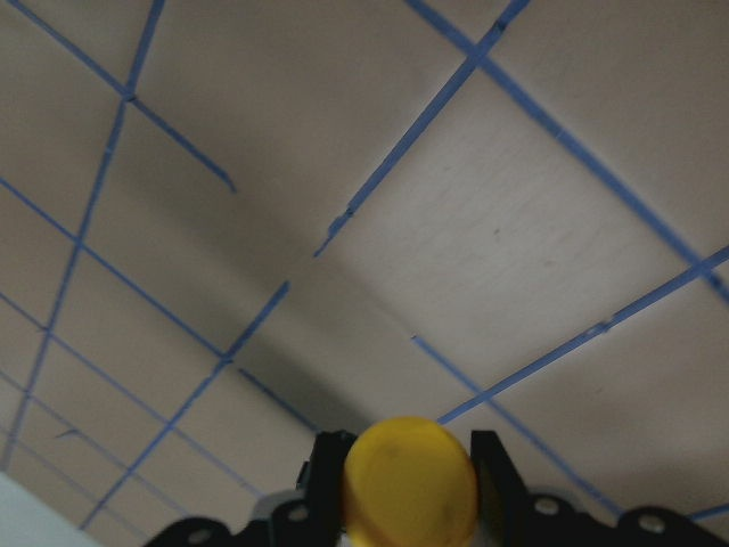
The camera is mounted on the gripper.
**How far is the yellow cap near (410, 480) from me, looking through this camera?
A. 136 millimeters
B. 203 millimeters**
A.

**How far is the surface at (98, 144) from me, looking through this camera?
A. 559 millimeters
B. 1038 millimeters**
A.

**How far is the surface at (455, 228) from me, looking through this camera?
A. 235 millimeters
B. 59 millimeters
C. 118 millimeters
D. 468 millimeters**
D.

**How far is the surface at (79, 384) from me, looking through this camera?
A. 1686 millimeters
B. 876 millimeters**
B.

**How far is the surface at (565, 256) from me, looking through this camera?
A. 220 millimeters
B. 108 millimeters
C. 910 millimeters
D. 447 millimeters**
D.

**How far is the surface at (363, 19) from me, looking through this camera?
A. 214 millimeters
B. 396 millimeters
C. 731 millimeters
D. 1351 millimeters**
B.

